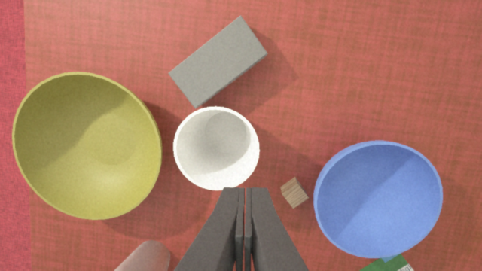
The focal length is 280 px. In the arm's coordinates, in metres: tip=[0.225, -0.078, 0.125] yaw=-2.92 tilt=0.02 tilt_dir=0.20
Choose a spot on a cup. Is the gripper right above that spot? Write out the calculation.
Cup: pixel (216, 148)
Where the gripper would land: (251, 133)
Offset right in the image ~ -0.048 m
Offset up in the image ~ -0.035 m
Image right, in the arm's axes = (cos(yaw), sin(yaw)) = (cos(-2.92), sin(-2.92)) = (-0.976, -0.220)
Image up, in the arm's axes = (-sin(yaw), cos(yaw)) = (0.220, -0.976)
Move = offset right * image right + offset up * image up = -0.048 * (-0.976, -0.220) + (-0.035) * (0.220, -0.976) = (0.039, 0.045) m
Goal = tip + move = (0.225, -0.078) + (0.039, 0.045) = (0.264, -0.033) m
Distance to move = sqrt(0.039**2 + 0.045**2) = 0.060 m
Lined up (within 0.02 m)? 0.060 >= 0.02, so no
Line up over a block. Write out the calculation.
Block: pixel (218, 62)
Where the gripper would land: (251, 133)
Offset right in the image ~ -0.039 m
Offset up in the image ~ 0.078 m
Image right, in the arm's axes = (cos(yaw), sin(yaw)) = (cos(-2.92), sin(-2.92)) = (-0.976, -0.220)
Image up, in the arm's axes = (-sin(yaw), cos(yaw)) = (0.220, -0.976)
Move = offset right * image right + offset up * image up = -0.039 * (-0.976, -0.220) + 0.078 * (0.220, -0.976) = (0.055, -0.068) m
Goal = tip + move = (0.225, -0.078) + (0.055, -0.068) = (0.280, -0.146) m
Distance to move = sqrt(0.055**2 + (-0.068)**2) = 0.087 m
Lined up before the move (within 0.02 m)? 0.087 >= 0.02, so no
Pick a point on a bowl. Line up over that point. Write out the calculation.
Bowl: pixel (377, 199)
Where the gripper would land: (251, 133)
Offset right in the image ~ 0.177 m
Offset up in the image ~ -0.105 m
Image right, in the arm's axes = (cos(yaw), sin(yaw)) = (cos(-2.92), sin(-2.92)) = (-0.976, -0.220)
Image up, in the arm's axes = (-sin(yaw), cos(yaw)) = (0.220, -0.976)
Move = offset right * image right + offset up * image up = 0.177 * (-0.976, -0.220) + (-0.105) * (0.220, -0.976) = (-0.196, 0.064) m
Goal = tip + move = (0.225, -0.078) + (-0.196, 0.064) = (0.029, -0.014) m
Distance to move = sqrt((-0.196)**2 + 0.064**2) = 0.206 m
Lined up before the move (within 0.02 m)? 0.206 >= 0.02, so no
